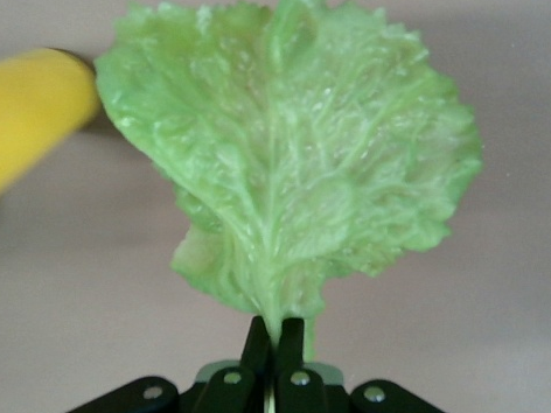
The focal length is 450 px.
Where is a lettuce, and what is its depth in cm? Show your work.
Location: (319, 154)
Endpoints: (213, 6), (372, 274)
Apparent size = √((372 − 213)² + (274 − 6)²) = 312 px
Physical size ≈ 9.2 cm
Distance from the camera = focal length × physical size / apparent size = 450 × 9.2 / 312 = 13.3 cm
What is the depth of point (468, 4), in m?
0.255
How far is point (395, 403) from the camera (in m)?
0.105
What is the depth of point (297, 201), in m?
0.128
